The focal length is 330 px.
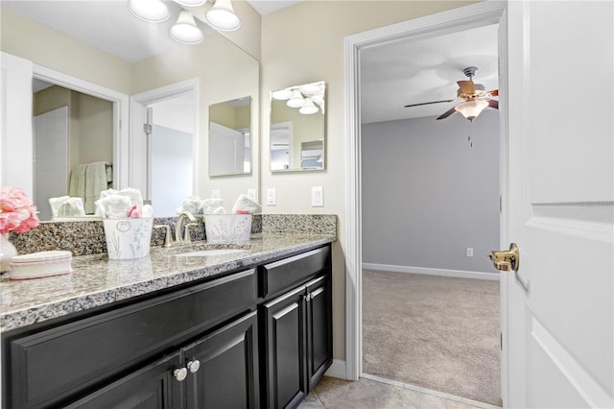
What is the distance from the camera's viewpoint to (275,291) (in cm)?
137

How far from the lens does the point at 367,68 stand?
323 cm

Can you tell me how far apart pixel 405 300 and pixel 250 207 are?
7.96 ft

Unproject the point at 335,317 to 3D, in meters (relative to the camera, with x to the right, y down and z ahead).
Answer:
(0.17, 0.68, 2.00)

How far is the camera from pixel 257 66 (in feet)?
7.31

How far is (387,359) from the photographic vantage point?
2211 millimetres

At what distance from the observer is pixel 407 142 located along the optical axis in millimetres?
5008

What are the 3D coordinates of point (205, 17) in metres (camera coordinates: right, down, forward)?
(-0.56, -1.03, 1.82)

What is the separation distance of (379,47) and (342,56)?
0.22 meters

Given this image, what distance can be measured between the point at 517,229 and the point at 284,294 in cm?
96

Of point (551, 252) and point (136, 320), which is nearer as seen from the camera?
point (551, 252)

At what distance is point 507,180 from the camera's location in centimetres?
158

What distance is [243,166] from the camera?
2162mm

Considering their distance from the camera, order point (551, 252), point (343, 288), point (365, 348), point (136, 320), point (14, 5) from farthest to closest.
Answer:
point (365, 348), point (343, 288), point (14, 5), point (136, 320), point (551, 252)

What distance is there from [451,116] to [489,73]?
1.20 meters

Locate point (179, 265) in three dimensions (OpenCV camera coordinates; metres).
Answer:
(-0.39, 0.19, 1.02)

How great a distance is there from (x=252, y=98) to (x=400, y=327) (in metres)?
2.18

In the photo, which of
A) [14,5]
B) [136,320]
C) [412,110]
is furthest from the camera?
[412,110]

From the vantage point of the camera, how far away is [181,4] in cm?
161

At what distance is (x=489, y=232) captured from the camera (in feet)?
14.7

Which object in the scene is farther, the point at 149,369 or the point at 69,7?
the point at 69,7

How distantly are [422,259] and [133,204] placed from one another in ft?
14.4

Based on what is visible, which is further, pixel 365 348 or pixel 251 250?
pixel 365 348
